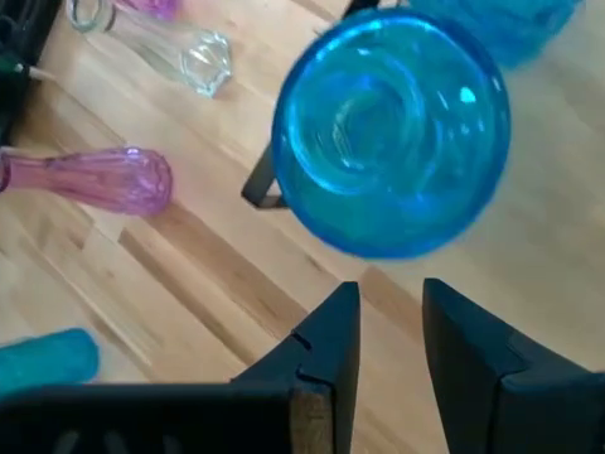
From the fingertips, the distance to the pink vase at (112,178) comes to 358 mm.
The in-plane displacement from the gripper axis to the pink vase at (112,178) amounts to 233 mm to the left and 34 mm down.
